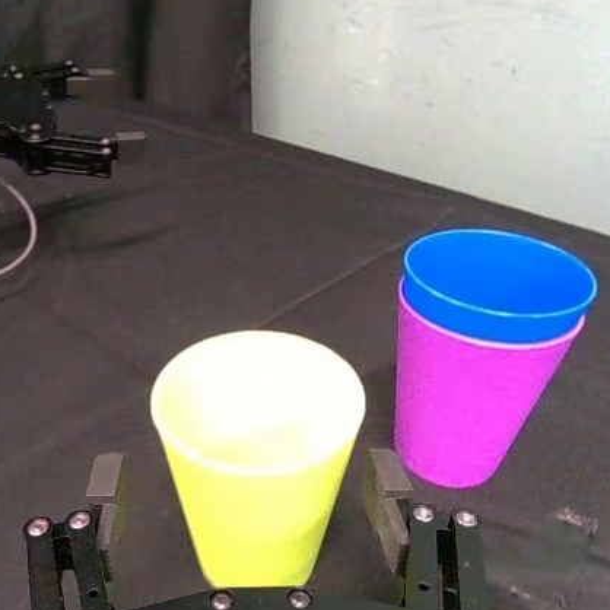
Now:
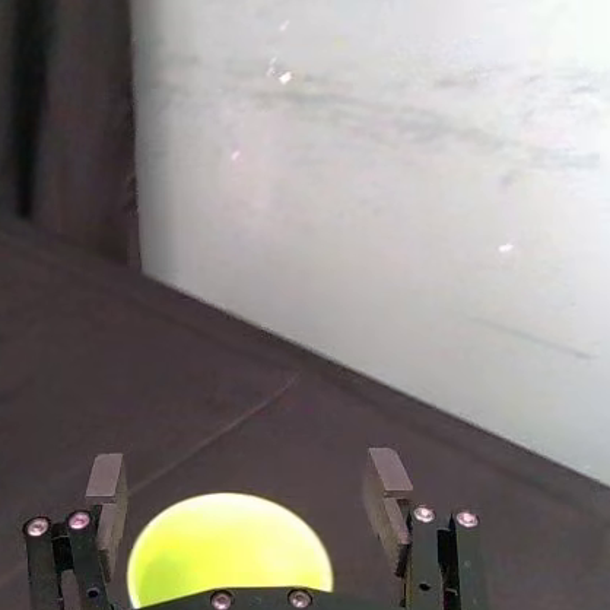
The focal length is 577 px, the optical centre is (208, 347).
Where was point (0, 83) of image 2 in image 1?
out of view
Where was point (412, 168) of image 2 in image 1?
[558, 16]
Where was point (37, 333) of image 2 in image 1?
[184, 183]
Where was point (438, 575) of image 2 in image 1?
on the gripper
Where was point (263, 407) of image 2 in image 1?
[421, 233]
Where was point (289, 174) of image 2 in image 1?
[413, 42]
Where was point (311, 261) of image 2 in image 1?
[432, 136]
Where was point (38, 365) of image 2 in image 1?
[194, 206]
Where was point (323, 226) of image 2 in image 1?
[448, 96]
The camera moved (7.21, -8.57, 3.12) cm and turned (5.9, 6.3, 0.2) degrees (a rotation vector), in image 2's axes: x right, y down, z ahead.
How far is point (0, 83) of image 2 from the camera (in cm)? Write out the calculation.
Same point in image 1: out of view, so can't triangulate
Estimated depth ≈ 75.1 cm
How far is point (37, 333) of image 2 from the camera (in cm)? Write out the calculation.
Same point in image 1: (184, 183)
Lens distortion: small
Without the rotation = (184, 183) rotated by (-5.9, -6.3, -0.2) degrees = (121, 244)
Shift in y = 244 - 333 = -89 px
Pixels from centre = 244 - 347 = -103 px
Depth = (focal length × move down - pixels from centre × move ahead) / shift = (577 × (-8.57) - (-103) × 3.12) / (-89) = (-4944.89 - (-321.36)) / (-89) = -4623.53 / (-89) = 51.9 cm
